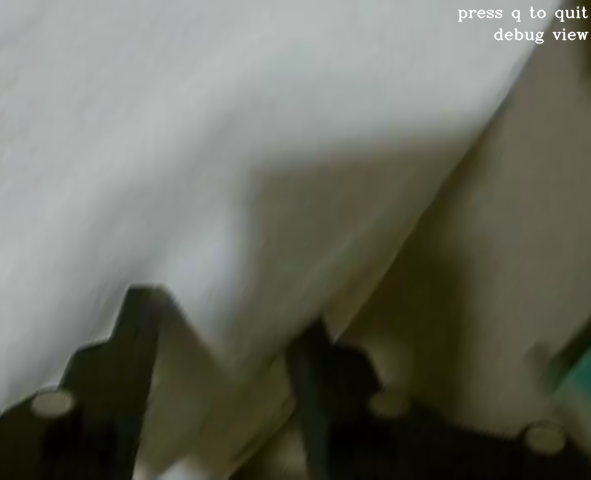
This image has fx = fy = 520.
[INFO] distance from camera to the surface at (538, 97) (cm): 46
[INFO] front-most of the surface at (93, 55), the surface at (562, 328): surface at (93, 55)
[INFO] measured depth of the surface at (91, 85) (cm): 11
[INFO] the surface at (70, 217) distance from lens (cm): 12
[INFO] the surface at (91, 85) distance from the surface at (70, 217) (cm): 3
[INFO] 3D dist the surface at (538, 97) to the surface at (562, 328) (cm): 24
